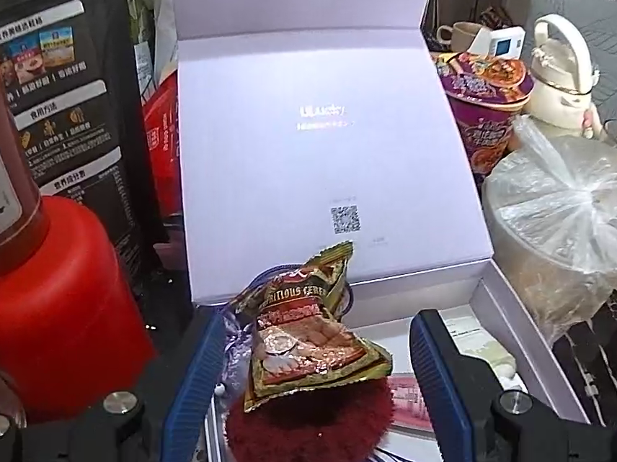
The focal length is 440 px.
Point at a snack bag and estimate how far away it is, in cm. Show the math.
Location: (300, 350)
Opposite edges: (289, 271), (319, 389)
Span in the image = √((319 − 289)² + (389 − 271)²) = 122 px
Physical span ≈ 7.1 cm
Distance from the camera = focal length × physical span ÷ span in the image = 440 × 7.1 ÷ 122 = 25.6 cm
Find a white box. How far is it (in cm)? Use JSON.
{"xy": [313, 106], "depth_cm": 34.1}
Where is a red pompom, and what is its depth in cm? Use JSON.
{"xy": [305, 437], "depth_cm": 21.8}
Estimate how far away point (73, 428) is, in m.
0.064
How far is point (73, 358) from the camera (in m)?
0.186
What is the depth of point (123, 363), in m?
0.222
